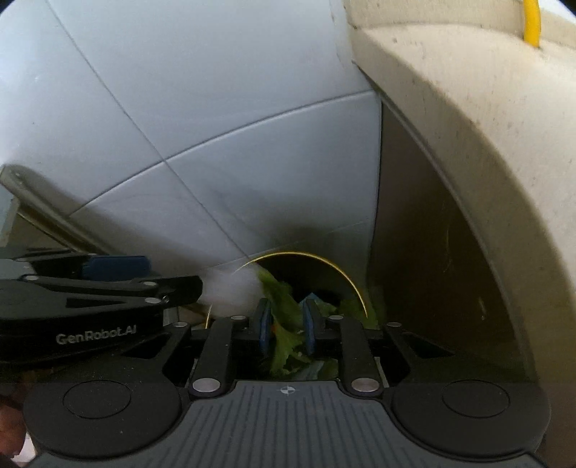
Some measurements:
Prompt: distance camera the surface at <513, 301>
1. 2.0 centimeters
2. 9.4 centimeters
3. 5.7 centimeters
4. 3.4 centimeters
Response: 2

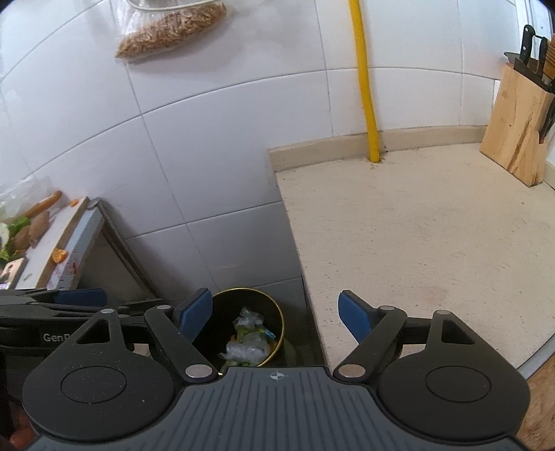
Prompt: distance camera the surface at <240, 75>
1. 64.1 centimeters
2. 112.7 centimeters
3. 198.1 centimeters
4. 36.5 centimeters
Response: 4

